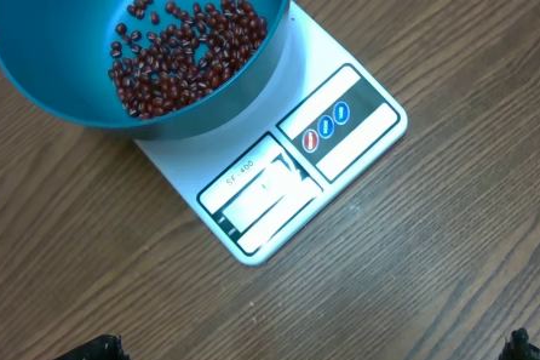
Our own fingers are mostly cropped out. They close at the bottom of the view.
<question>Checking alignment with the blue bowl at pixel 51,35: does the arm go left or right?</question>
<answer>left</answer>
<question>Please estimate how far the white scale at pixel 287,153 lies ahead of the gripper tips along its pointing axis. Use centimeters.</question>
<answer>18.8</answer>
<question>How far away along the pointing direction is the blue bowl at pixel 51,35 from the gripper fingertips? Use centimeters.</question>
<answer>19.1</answer>
<question>My fingers vs the white scale at pixel 287,153: how far apart, left to right? Use centimeters. Positive means right.</question>
<answer>-2.0</answer>
